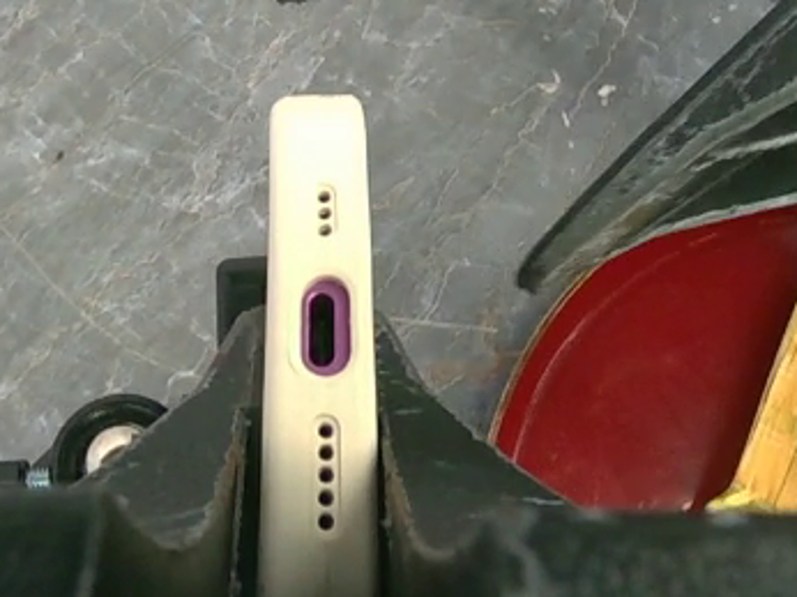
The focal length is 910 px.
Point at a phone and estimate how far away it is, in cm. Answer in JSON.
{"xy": [319, 420], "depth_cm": 9.1}
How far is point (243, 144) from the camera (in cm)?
40.9
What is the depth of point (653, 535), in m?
0.035
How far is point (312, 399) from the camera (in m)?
0.092
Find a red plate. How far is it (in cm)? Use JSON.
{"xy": [634, 388], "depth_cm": 34.0}
